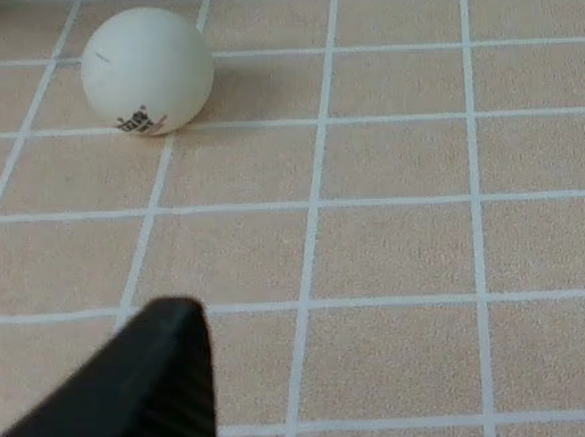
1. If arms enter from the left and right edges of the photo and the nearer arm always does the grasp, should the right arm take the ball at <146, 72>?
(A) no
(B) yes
(A) no
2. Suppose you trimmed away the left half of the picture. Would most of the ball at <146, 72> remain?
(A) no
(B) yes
(A) no
